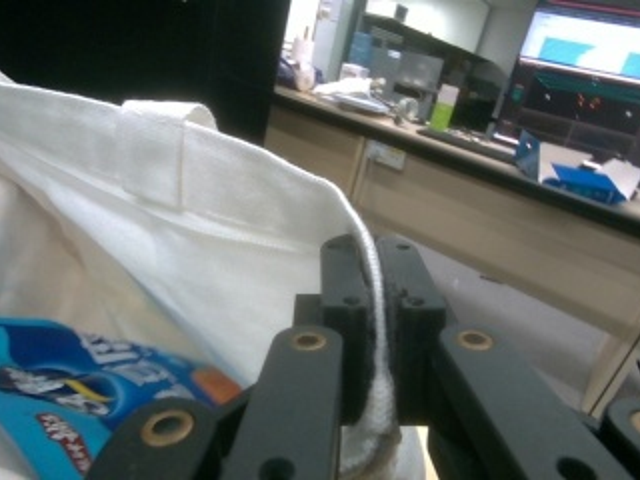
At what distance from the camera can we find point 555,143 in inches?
72.42

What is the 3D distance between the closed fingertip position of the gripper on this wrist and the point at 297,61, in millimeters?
2289

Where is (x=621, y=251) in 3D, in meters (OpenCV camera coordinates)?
(1.003, 0.037, 1.431)

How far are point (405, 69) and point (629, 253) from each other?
106.50 inches

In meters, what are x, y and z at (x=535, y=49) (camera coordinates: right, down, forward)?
(2.276, -2.022, 4.552)

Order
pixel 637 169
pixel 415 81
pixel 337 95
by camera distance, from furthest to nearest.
pixel 415 81 → pixel 337 95 → pixel 637 169

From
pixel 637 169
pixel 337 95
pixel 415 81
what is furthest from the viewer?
pixel 415 81

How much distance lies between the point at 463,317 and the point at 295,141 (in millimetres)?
1194

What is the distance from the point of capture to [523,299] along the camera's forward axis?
242.0 centimetres

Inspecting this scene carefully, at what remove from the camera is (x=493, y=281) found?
254.3 centimetres

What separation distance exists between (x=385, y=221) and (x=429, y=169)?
0.32 m

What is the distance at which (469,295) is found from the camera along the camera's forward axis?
2330 mm

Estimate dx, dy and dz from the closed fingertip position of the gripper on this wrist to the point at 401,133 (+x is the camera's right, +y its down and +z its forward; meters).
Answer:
(0.317, -0.437, 1.635)

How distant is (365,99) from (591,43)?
3500mm

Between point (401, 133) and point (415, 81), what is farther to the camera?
point (415, 81)

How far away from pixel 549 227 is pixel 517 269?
8.04 inches

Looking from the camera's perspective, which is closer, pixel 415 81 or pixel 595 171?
pixel 595 171

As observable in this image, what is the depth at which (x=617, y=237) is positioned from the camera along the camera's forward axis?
56.21 inches

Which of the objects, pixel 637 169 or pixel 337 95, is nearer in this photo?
pixel 637 169

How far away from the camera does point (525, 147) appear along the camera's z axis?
1.46 metres

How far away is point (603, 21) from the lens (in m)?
4.14

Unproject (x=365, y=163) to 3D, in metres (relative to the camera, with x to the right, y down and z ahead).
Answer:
(0.201, -0.343, 1.938)

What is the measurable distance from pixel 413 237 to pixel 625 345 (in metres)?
0.86

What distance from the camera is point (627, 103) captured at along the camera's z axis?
1.65 meters

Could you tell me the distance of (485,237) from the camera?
5.605 feet
